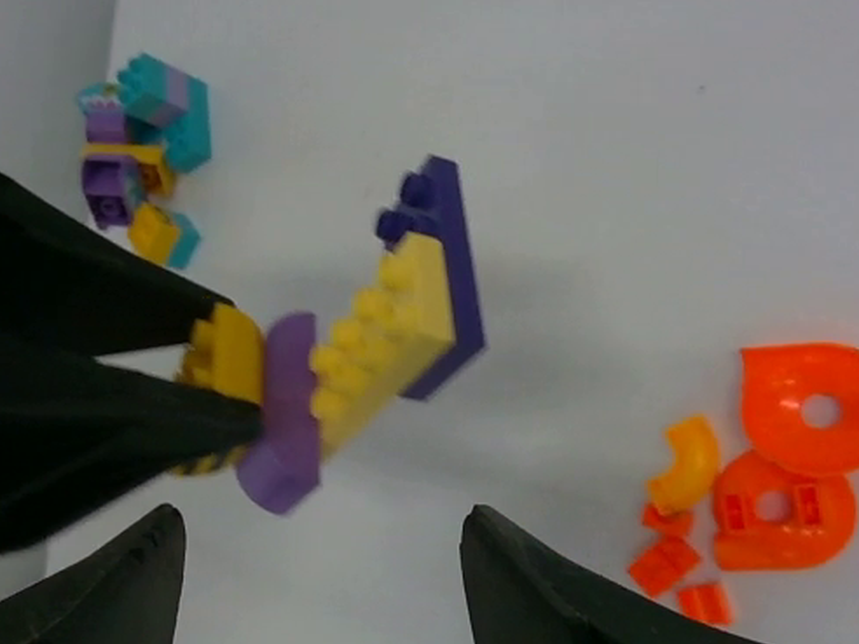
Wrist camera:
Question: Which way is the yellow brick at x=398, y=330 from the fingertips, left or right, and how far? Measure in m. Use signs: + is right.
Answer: +0.019

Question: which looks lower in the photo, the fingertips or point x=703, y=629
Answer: point x=703, y=629

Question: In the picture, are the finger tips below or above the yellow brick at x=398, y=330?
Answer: below

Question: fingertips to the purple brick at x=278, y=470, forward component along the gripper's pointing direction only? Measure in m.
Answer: 0.045

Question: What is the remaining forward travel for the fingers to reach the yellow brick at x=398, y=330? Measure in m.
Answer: 0.047

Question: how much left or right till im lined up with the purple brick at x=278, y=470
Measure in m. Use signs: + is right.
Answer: -0.014

